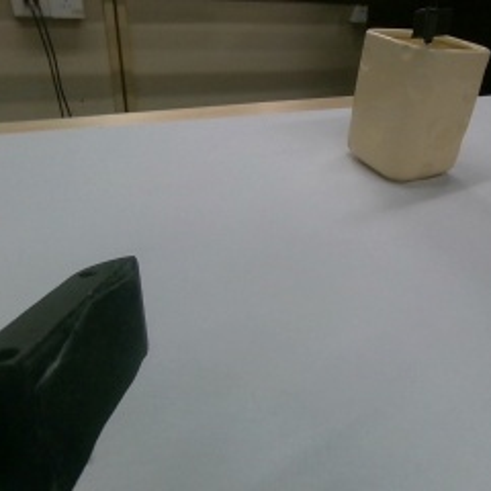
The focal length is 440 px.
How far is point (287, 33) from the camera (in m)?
1.637
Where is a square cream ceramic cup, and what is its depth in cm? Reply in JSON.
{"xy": [420, 78], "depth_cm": 32.6}
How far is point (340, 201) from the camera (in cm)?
34.2
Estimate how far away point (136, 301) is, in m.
0.088
